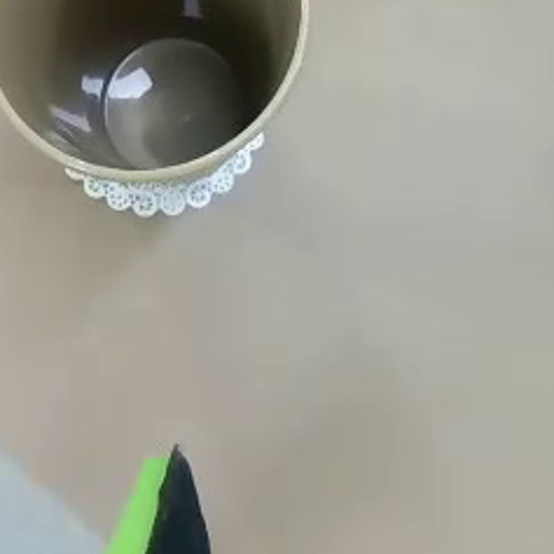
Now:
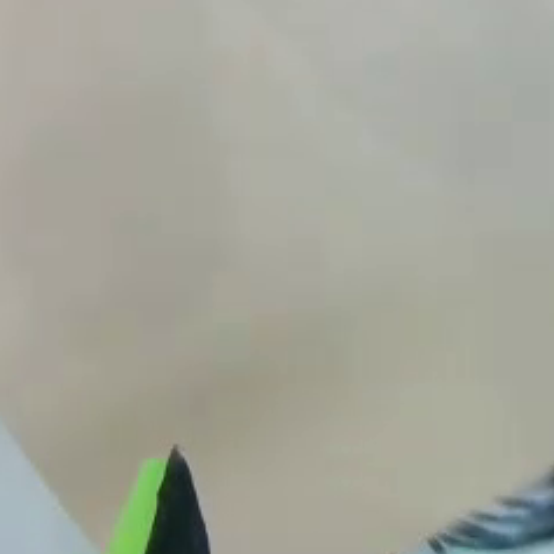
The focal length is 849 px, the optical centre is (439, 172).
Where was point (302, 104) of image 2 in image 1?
[469, 346]
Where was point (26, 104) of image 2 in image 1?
[247, 438]
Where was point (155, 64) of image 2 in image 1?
[341, 365]
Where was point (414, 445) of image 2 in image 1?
out of view
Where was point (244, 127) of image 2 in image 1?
[432, 384]
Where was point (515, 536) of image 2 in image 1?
out of view
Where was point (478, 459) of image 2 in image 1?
out of view
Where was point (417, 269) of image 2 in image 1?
out of view
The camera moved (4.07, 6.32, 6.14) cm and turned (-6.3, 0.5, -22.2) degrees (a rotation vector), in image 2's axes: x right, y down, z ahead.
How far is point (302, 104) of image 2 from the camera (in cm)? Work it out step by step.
Match in image 1: (469, 346)
Lens distortion: small
With the camera's turn undone = (469, 346) rotated by (6.3, -0.5, 22.2) degrees = (412, 250)
Parallax in y = 250 - 104 = 146 px
Pixels from centre = 250 - 172 = 78 px
Depth = (focal length * move down - pixels from centre * move ahead) / parallax = (849 * 6.32 - 78 * 6.14) / 146 = (5365.68 - 478.92) / 146 = 4886.76 / 146 = 33.5 cm
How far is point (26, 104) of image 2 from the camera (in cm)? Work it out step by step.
Match in image 1: (247, 438)
Lens distortion: too large to triangulate
Estimated depth ~ 29.8 cm
